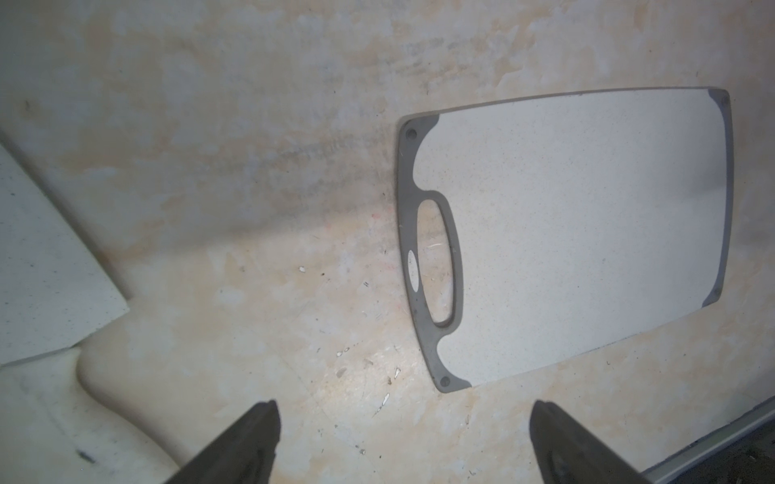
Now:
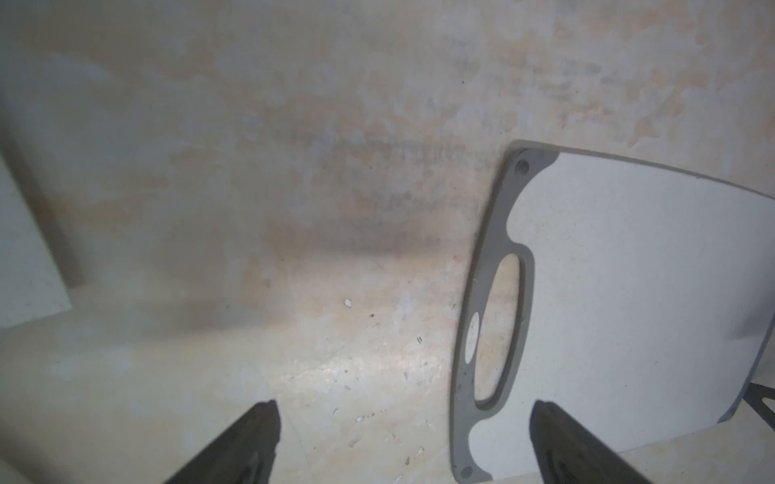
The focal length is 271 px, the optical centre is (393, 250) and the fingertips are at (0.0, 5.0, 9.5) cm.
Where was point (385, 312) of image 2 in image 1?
[332, 270]
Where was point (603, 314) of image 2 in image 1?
[530, 228]
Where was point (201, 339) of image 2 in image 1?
[211, 316]
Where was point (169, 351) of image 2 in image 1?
[193, 329]
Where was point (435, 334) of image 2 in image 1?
[378, 277]
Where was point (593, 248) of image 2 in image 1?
[499, 176]
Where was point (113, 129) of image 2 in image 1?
[126, 200]
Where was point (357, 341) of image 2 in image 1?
[318, 295]
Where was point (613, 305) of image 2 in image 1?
[538, 218]
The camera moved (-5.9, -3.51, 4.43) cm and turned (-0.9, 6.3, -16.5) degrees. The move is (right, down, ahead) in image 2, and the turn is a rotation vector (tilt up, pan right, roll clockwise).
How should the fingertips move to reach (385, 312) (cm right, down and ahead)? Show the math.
Same point in image 1: (332, 270)
Lens distortion: small
Without the rotation = (332, 270) rotated by (0.9, -6.3, 16.5) degrees = (298, 243)
Shift in x = 298 − 385 = -87 px
Pixels from centre = 298 − 393 = -95 px
Depth = (focal length × move right − pixels from centre × move ahead) / shift = (271 × (-5.9) − (-95) × 4.43) / (-87) = (-1598.9 − (-420.85)) / (-87) = -1178.05 / (-87) = 13.5 cm
Right of the camera ≈ -0.4 cm
Down from the camera ≈ 2.9 cm
From the fingertips = (right, down, depth) − fingertips = (-0.4, 2.9, 13.5) − (0.0, 5.0, 9.5) = (-0.4, -2.1, 4.0) cm
Between the fingers? no
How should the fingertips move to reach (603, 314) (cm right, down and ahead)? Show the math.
Same point in image 1: (530, 228)
Lens distortion: small
Without the rotation = (530, 228) rotated by (0.9, -6.3, 16.5) degrees = (496, 259)
Shift in x = 496 − 603 = -107 px
Pixels from centre = 496 − 393 = 103 px
Depth = (focal length × move right − pixels from centre × move ahead) / shift = (271 × (-5.9) − 103 × 4.43) / (-107) = (-1598.9 − 456.29) / (-107) = -2055.19 / (-107) = 19.2 cm
Right of the camera ≈ 14.8 cm
Down from the camera ≈ 4.2 cm
From the fingertips = (right, down, depth) − fingertips = (14.8, 4.2, 19.2) − (0.0, 5.0, 9.5) = (14.8, -0.8, 9.7) cm
Between the fingers? no
